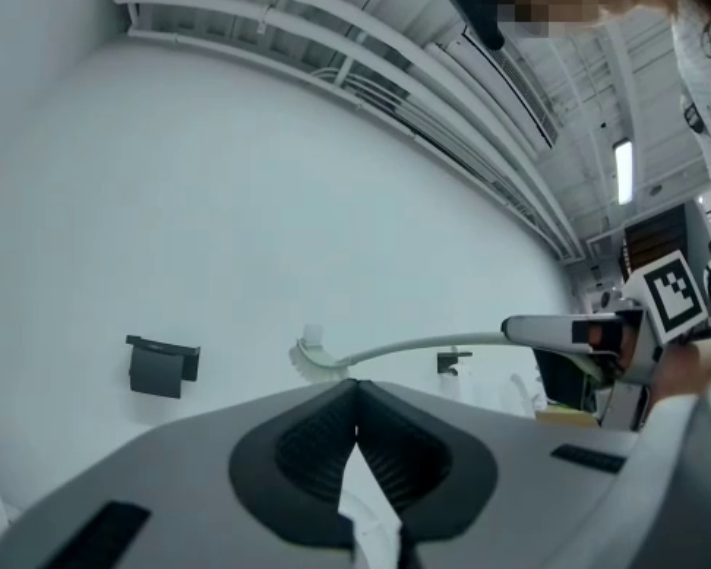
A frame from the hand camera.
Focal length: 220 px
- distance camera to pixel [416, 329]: 95.0 cm
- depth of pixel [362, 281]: 86.7 cm
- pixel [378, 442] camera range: 8.9 cm
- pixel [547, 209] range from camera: 201.0 cm
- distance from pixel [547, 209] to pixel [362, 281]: 260.7 cm
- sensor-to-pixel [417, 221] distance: 116.1 cm
